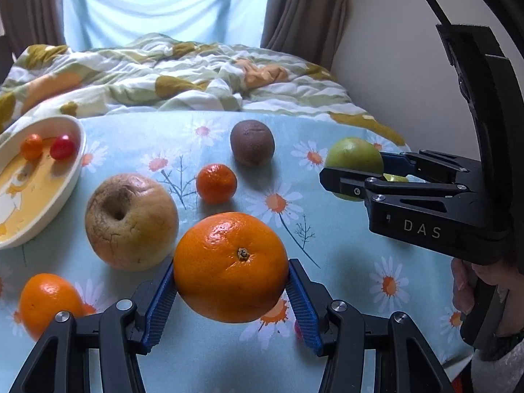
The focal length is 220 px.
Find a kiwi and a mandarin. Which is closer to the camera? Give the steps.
Kiwi: pixel (252, 142), depth ≈ 22.5 cm
Mandarin: pixel (216, 184), depth ≈ 19.4 cm
Depths: 19.4 < 22.5
Answer: mandarin
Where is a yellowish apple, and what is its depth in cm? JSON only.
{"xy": [130, 221], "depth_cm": 13.1}
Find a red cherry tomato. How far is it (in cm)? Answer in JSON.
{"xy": [63, 147], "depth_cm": 20.1}
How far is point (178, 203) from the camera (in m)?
0.21
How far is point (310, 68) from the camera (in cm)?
89.6
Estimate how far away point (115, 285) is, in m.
0.16
